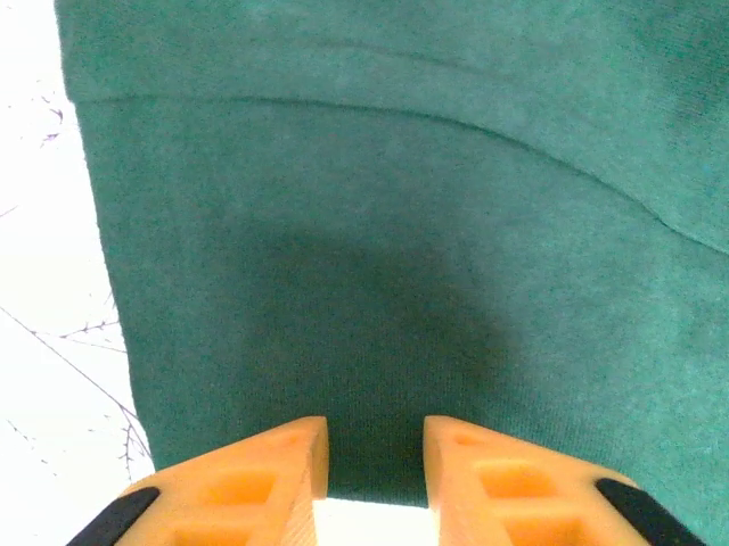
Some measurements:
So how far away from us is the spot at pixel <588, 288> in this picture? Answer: 8.7 cm.
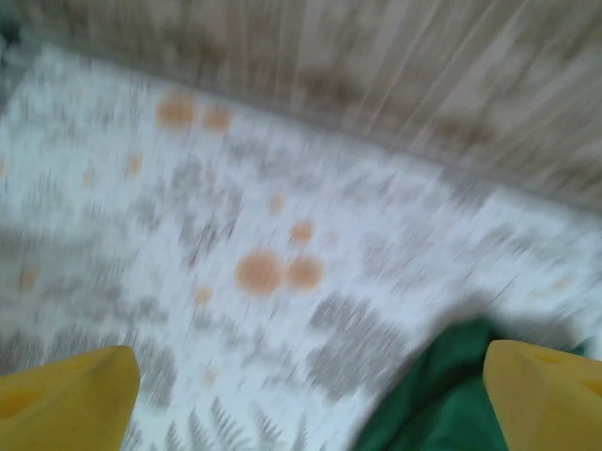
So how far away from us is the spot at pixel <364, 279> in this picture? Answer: 34.0 cm.
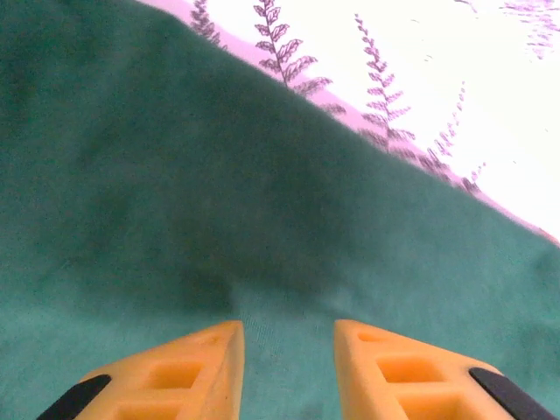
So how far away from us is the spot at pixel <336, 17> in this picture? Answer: 10.3 cm.
